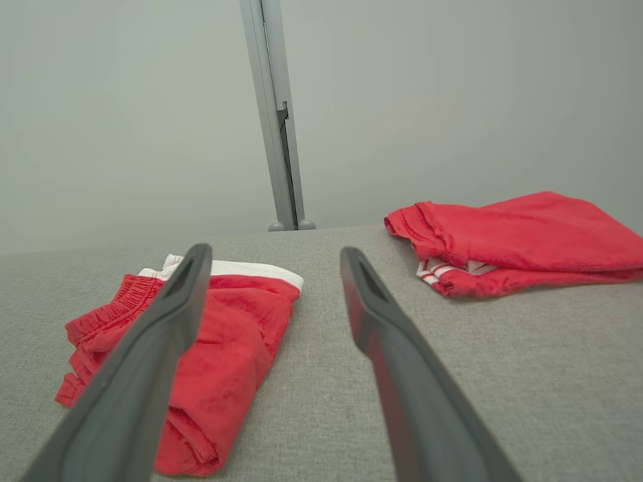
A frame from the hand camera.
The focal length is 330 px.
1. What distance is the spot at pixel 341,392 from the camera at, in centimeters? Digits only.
21.8
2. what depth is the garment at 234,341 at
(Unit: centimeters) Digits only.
21.2
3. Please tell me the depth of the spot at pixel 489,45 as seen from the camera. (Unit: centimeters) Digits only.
57.9
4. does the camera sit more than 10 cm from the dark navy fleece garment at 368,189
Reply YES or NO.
no dark navy fleece garment visible
